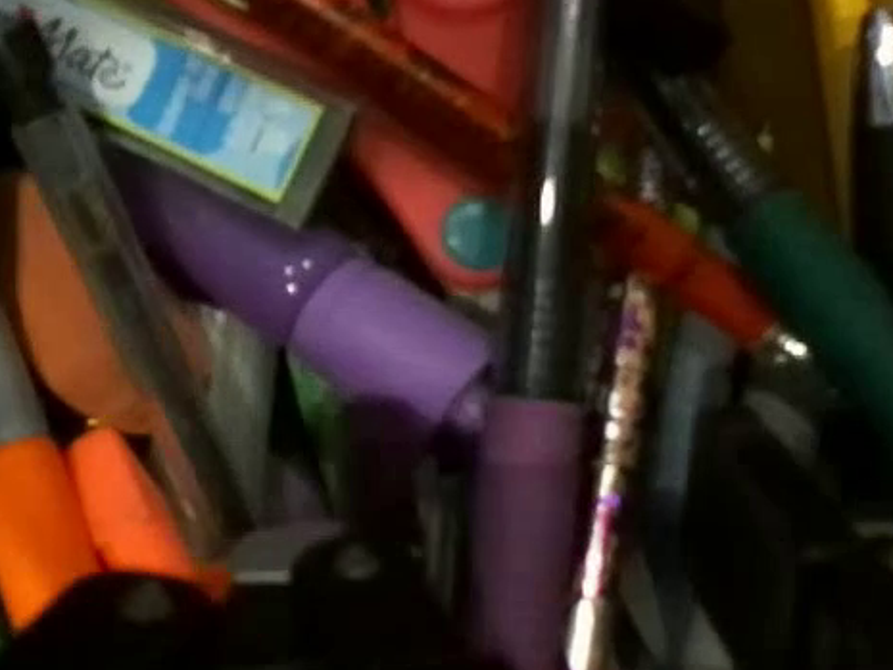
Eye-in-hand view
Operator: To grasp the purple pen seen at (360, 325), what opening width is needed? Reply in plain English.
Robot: To grasp the purple pen seen at (360, 325), the gripper must open about 1.5 cm.
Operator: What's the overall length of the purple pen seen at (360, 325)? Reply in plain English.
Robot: Based on the photo, the length of the purple pen seen at (360, 325) is estimated at 5.6 cm.
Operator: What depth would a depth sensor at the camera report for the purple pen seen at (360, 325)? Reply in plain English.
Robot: The distance between the lens and the purple pen seen at (360, 325) is 17.0 cm.
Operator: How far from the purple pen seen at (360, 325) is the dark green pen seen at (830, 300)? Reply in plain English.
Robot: A string stretched from the dark green pen seen at (830, 300) to the purple pen seen at (360, 325) would measure 5.4 cm.
